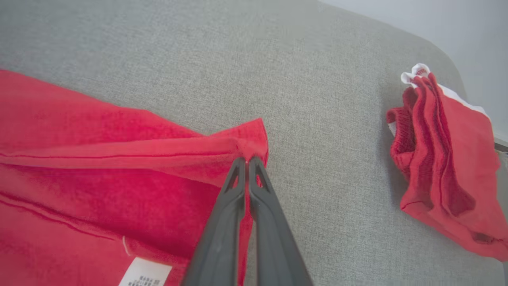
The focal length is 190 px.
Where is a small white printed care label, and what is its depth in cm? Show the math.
Location: (147, 273)
Endpoints: (126, 271), (170, 271)
Span in pixels = 170 − 126 = 44 px
True span ≈ 2.6 cm
Distance from the camera = focal length × true span ÷ span in pixels = 190 × 2.6 ÷ 44 = 11.2 cm
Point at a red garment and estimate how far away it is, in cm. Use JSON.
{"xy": [443, 154], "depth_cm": 15.1}
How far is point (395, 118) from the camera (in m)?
0.190
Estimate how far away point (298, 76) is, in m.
0.210
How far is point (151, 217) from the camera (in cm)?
14.4
